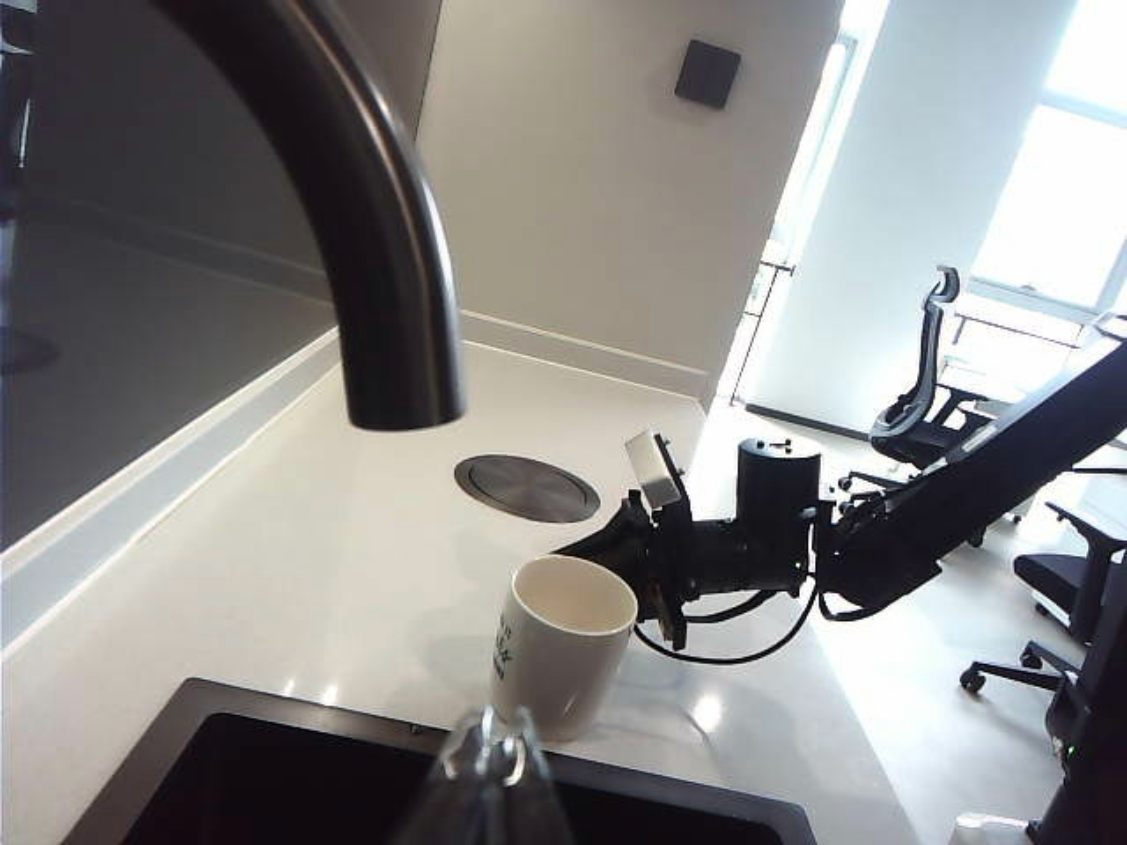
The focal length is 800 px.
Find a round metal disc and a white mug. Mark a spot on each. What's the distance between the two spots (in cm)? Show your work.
Round metal disc: at (525, 488), depth ≈ 88.8 cm
White mug: at (573, 676), depth ≈ 51.0 cm
Offset in the image plane ≈ 10.5 cm
Depth offset = 88.8 - 51.0 = 37.8 cm
Straight-line distance = √(offset in the image plane² + depth offset²) = √(10.5² + 37.8²) = 39.2 cm
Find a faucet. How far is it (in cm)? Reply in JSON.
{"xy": [287, 53], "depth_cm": 13.0}
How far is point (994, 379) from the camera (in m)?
3.814
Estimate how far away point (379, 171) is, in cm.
13.8
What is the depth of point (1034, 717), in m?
2.262
